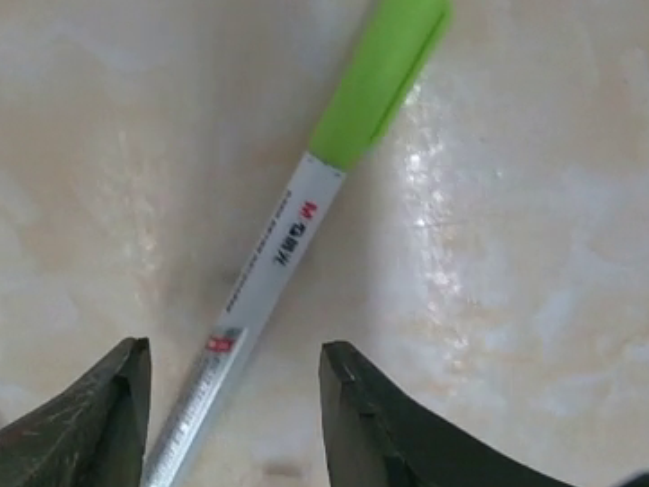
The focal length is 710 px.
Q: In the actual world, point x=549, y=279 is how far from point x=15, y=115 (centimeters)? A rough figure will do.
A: 13cm.
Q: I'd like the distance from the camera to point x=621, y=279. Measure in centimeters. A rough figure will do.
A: 17cm.
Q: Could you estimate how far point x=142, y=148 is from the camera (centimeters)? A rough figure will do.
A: 15cm.
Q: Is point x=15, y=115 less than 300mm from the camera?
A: Yes.
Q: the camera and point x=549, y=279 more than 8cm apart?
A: Yes.
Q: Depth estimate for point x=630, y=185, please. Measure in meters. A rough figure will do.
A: 0.16m.
